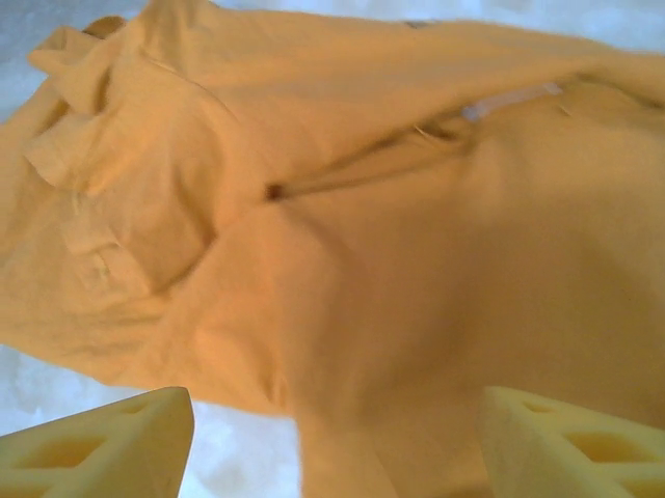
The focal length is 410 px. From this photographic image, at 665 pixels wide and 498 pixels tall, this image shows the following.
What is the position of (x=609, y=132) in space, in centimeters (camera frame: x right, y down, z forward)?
(13.0, -5.7, 19.0)

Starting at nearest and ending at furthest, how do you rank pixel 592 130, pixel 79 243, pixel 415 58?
pixel 592 130
pixel 415 58
pixel 79 243

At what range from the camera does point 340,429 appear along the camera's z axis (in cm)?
16.9

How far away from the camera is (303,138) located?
21.3 centimetres

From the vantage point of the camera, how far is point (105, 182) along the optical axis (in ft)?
0.872

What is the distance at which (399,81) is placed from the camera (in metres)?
0.202

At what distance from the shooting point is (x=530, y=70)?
0.199 meters

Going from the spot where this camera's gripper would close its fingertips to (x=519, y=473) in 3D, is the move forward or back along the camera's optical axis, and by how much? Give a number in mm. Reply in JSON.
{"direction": "back", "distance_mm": 18}

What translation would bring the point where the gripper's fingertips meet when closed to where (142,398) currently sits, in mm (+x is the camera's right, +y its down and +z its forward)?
(-39, -6, -11)

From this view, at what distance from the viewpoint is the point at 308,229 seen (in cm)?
21.2

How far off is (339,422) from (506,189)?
130 mm

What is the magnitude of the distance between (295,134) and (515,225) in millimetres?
118

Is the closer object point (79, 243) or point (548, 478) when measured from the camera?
point (548, 478)

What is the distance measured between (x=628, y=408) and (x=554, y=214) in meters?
0.084

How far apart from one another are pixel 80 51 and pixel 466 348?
0.338 m

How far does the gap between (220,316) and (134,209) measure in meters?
0.080

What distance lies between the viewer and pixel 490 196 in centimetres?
19.3

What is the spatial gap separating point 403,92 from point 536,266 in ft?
0.336

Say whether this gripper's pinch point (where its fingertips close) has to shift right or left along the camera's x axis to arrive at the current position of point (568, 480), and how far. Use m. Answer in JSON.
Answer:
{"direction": "right", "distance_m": 0.034}

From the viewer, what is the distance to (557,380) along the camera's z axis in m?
0.167

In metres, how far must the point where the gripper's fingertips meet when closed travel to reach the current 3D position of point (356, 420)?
0.084

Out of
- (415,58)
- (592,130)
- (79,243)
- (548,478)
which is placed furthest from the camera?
(79,243)

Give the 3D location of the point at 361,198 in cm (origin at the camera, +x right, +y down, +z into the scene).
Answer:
(1.5, -2.9, 21.5)

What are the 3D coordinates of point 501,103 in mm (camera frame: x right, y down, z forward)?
(86, -77, 207)

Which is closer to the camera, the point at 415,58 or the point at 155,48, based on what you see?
the point at 415,58

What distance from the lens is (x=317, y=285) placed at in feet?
0.640
